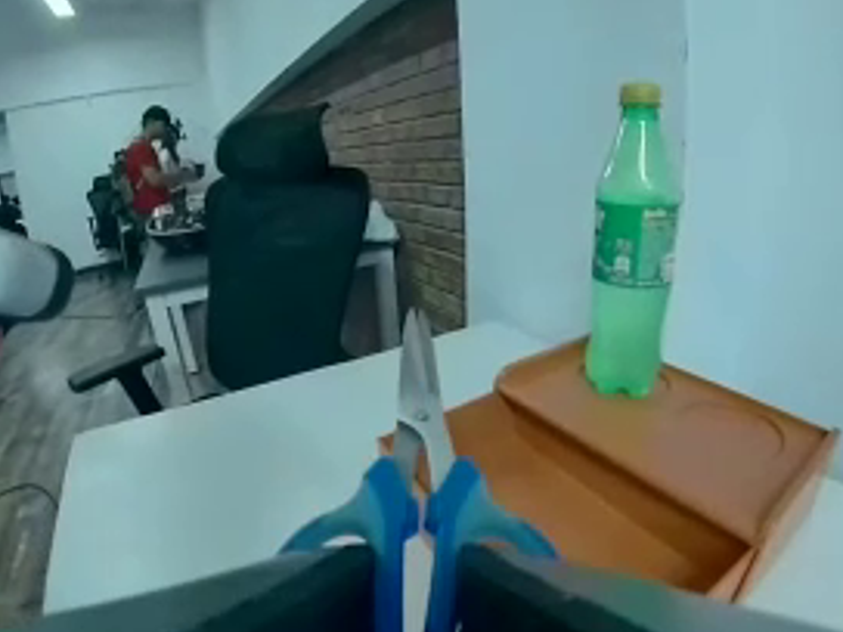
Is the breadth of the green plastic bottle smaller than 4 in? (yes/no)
Yes.
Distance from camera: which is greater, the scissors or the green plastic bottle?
The green plastic bottle.
